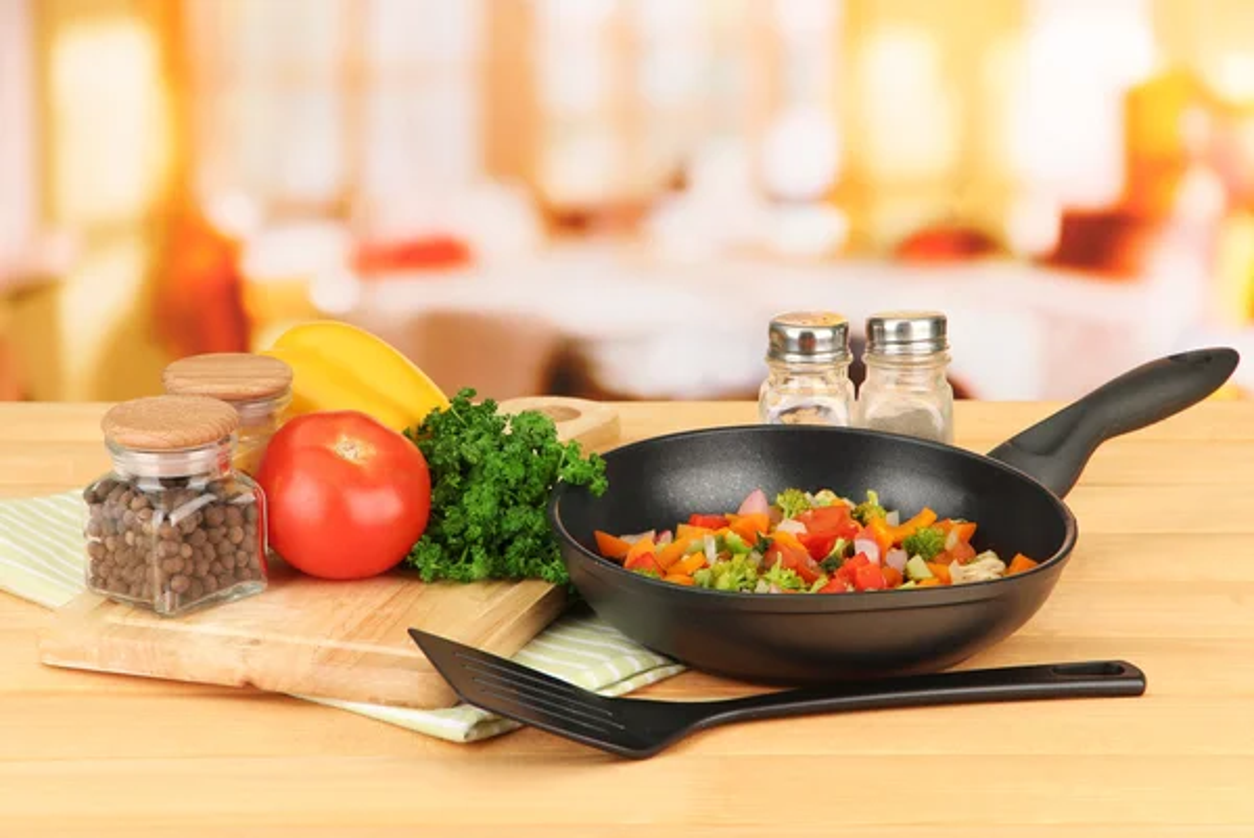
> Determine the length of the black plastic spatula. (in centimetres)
27.2 cm
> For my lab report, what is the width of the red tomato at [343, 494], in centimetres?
7.5 cm
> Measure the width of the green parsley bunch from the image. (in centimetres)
7.9 cm
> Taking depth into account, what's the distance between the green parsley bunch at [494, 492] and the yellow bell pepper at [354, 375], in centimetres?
17.3 cm
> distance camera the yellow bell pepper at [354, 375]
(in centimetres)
131.2 cm
